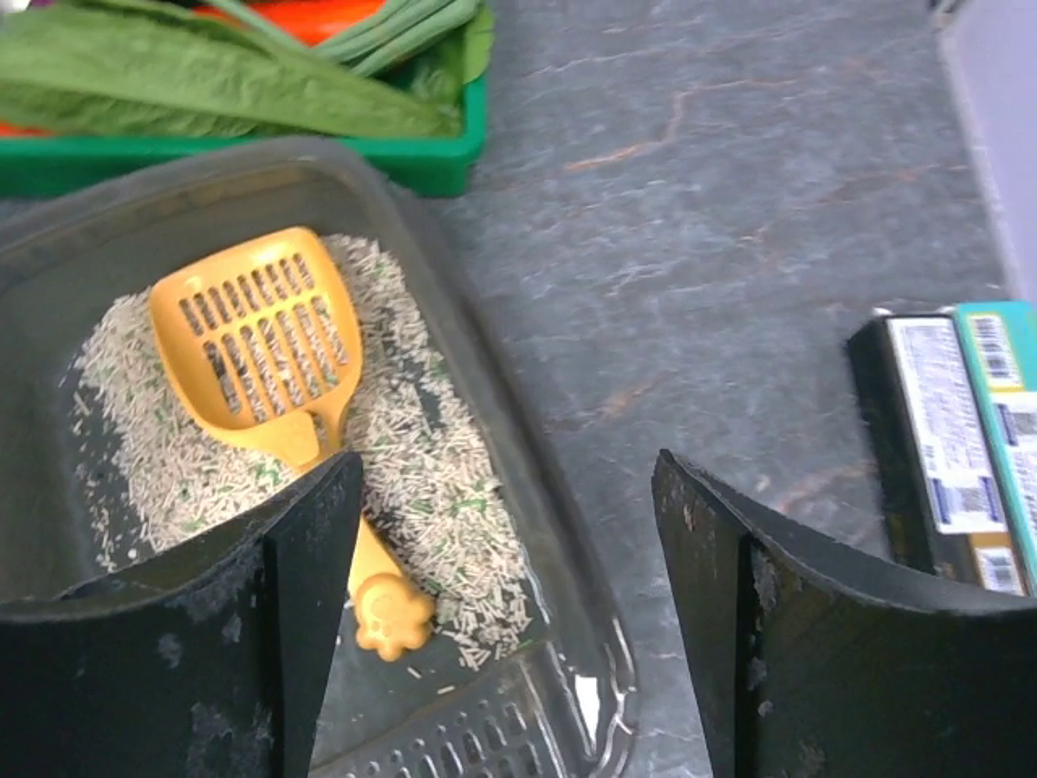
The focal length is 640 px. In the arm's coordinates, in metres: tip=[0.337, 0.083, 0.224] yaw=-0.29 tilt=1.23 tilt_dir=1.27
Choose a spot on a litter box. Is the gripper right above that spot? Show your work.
Litter box: pixel (545, 712)
Spot straight below the gripper: (500, 553)
Gap right in the picture ~ 0.017 m
Gap up in the picture ~ -0.070 m
Picture right, in the arm's axes = (cos(yaw), sin(yaw)) = (cos(-0.29), sin(-0.29)) = (0.958, -0.286)
Picture up, in the arm's axes = (-sin(yaw), cos(yaw)) = (0.286, 0.958)
Move = gap right * picture right + gap up * picture up = 0.017 * (0.958, -0.286) + (-0.070) * (0.286, 0.958) = (-0.004, -0.072) m
New position = tip + move = (0.337, 0.083) + (-0.004, -0.072) = (0.333, 0.011) m
Distance to move = sqrt((-0.004)**2 + (-0.072)**2) = 0.072 m
Lined up (within 0.02 m)? 0.072 >= 0.02, so no
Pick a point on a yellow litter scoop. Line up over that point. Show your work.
Yellow litter scoop: pixel (256, 328)
Spot straight below the gripper: (500, 553)
Gap right in the picture ~ -0.143 m
Gap up in the picture ~ 0.129 m
Picture right, in the arm's axes = (cos(yaw), sin(yaw)) = (cos(-0.29), sin(-0.29)) = (0.958, -0.286)
Picture up, in the arm's axes = (-sin(yaw), cos(yaw)) = (0.286, 0.958)
Move = gap right * picture right + gap up * picture up = -0.143 * (0.958, -0.286) + 0.129 * (0.286, 0.958) = (-0.100, 0.164) m
New position = tip + move = (0.337, 0.083) + (-0.100, 0.164) = (0.237, 0.247) m
Distance to move = sqrt((-0.100)**2 + 0.164**2) = 0.192 m
Lined up before the move (within 0.02 m)? 0.192 >= 0.02, so no
